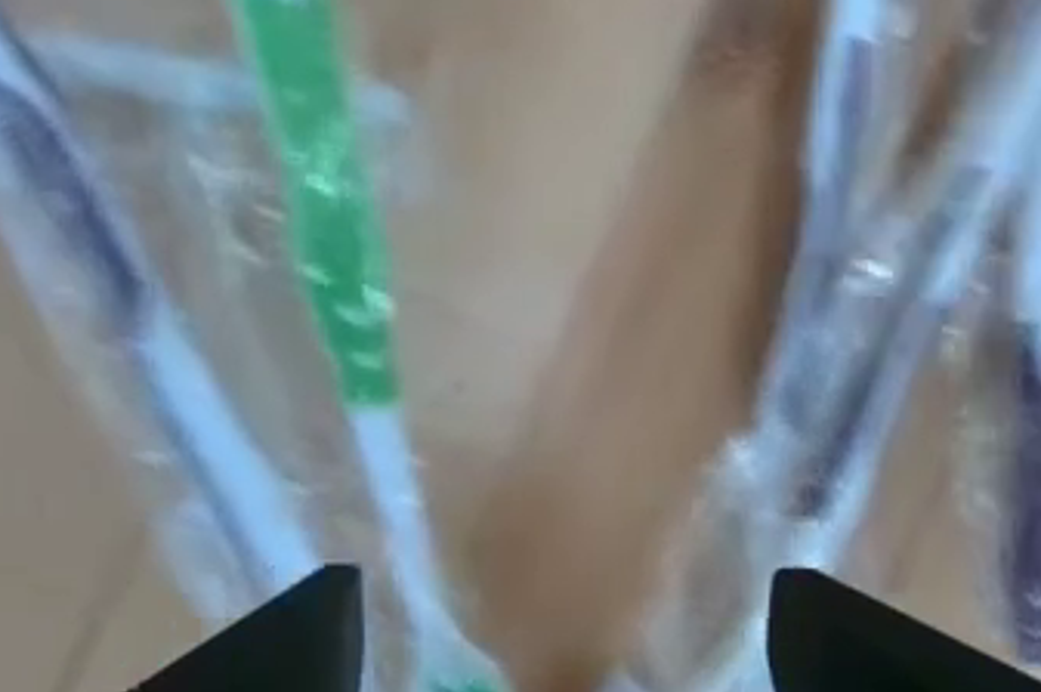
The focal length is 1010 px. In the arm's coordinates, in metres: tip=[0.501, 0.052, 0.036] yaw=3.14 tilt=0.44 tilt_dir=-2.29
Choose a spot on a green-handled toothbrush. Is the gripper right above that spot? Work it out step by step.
Green-handled toothbrush: at (313, 223)
Going straight down, the gripper lands at: (458, 551)
Error right in the picture ≈ -0.022 m
Error up in the picture ≈ 0.046 m
Picture right, in the arm's axes = (cos(yaw), sin(yaw)) = (cos(3.14), sin(3.14)) = (-1.000, 0.002)
Picture up, in the arm's axes = (-sin(yaw), cos(yaw)) = (-0.002, -1.000)
Move = error right · picture right + error up · picture up = -0.022 · (-1.000, 0.002) + 0.046 · (-0.002, -1.000) = (0.022, -0.046) m
New position = tip + move = (0.501, 0.052) + (0.022, -0.046) = (0.523, 0.006) m
Length of the move = √(0.022² + (-0.046)²) = 0.051 m
Lined up (within 0.02 m)? 0.051 ≥ 0.02, so no
